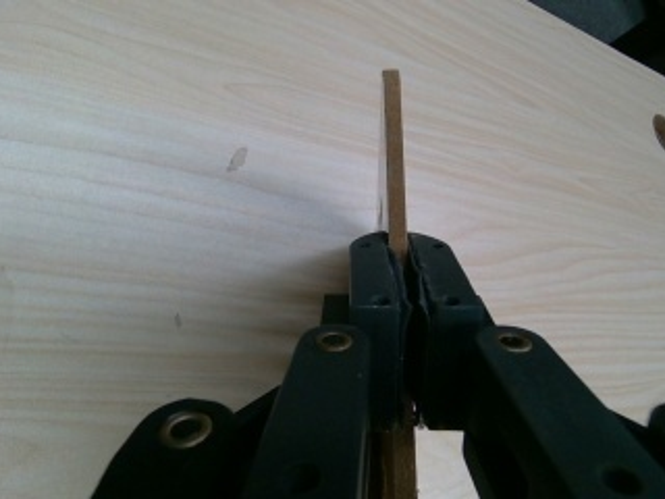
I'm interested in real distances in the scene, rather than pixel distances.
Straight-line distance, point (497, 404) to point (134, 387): 15.1 cm.
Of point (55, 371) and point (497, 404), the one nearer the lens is point (497, 404).
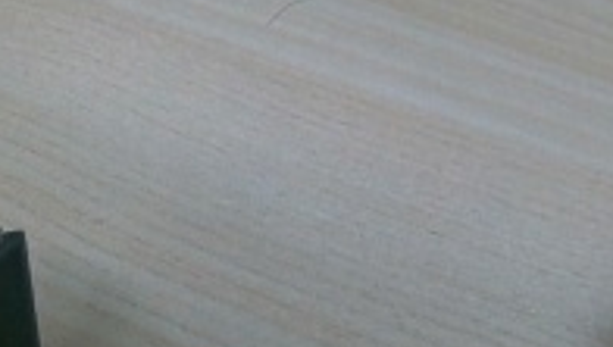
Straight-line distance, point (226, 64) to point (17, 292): 6.1 cm.
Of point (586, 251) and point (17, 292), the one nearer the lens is point (17, 292).
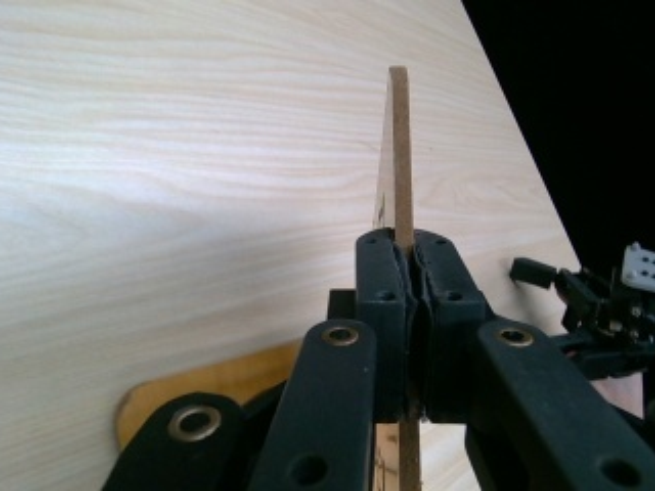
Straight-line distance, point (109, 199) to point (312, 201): 12.5 cm.
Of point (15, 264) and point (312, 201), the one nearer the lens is point (15, 264).
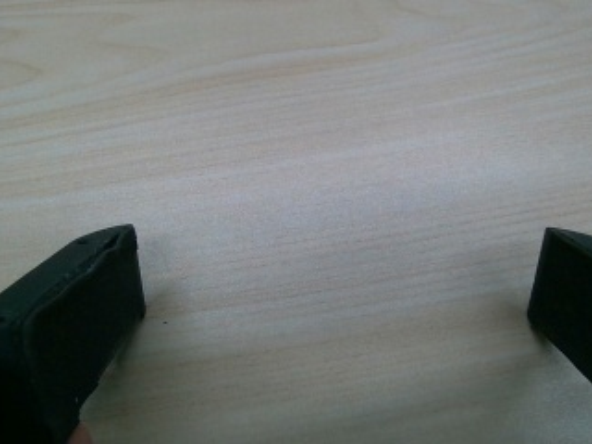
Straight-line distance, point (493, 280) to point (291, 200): 5.6 cm.
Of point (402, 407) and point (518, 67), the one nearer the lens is point (402, 407).
